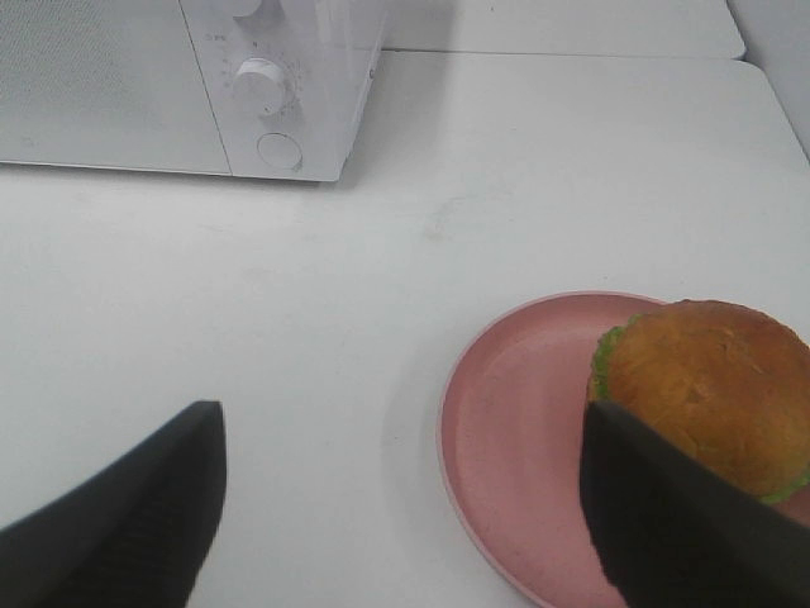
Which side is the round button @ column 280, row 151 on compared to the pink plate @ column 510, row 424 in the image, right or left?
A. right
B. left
B.

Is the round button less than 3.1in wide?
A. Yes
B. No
A.

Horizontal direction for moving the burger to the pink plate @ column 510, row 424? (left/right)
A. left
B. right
A.

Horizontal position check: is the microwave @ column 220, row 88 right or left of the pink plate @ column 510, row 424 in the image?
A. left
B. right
A.

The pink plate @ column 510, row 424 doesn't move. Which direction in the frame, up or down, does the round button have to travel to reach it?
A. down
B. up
A.

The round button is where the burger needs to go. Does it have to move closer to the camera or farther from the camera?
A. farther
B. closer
A.

